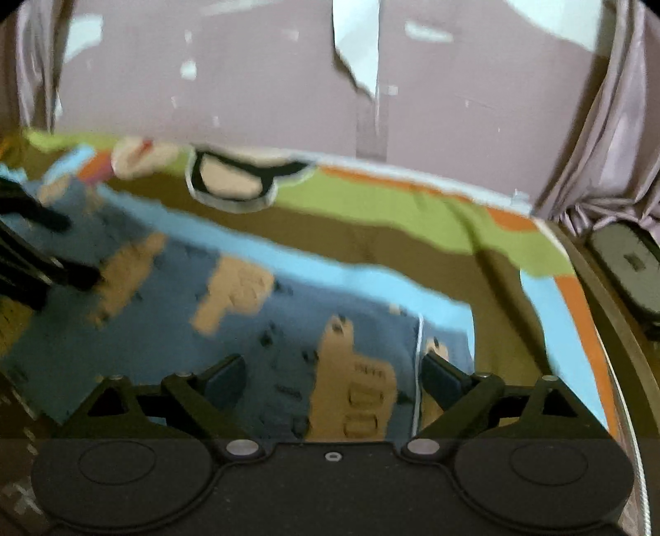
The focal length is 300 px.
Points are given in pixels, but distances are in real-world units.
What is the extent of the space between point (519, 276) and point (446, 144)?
0.822 feet

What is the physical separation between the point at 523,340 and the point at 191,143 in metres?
0.49

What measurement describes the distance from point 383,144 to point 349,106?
2.84 inches

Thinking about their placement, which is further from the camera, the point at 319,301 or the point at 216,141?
the point at 216,141

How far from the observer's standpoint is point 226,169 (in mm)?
316

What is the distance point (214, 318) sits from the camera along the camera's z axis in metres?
0.17

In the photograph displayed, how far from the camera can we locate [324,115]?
38.0cm

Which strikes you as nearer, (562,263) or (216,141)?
(562,263)

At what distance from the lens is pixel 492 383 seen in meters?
0.08

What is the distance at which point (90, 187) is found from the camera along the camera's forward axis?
0.793ft

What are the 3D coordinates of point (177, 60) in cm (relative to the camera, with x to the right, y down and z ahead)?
(-22.9, -32.5, 32.1)

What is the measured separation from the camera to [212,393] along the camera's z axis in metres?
0.10

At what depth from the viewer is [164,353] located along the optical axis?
15.3 centimetres

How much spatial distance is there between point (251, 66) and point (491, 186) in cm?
39.8

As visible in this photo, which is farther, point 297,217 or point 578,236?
point 578,236

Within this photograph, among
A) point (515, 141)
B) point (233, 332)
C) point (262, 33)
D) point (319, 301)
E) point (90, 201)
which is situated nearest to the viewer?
point (233, 332)

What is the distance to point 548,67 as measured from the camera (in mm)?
282

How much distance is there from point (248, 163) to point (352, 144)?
158mm

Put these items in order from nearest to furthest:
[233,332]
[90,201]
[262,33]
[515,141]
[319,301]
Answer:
1. [233,332]
2. [319,301]
3. [90,201]
4. [262,33]
5. [515,141]

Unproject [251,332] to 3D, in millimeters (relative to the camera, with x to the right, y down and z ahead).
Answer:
(-47, 28, 172)

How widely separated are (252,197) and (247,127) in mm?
179

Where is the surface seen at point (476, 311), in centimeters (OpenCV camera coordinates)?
(10.6, 2.1, 21.2)

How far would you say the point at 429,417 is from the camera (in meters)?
0.13
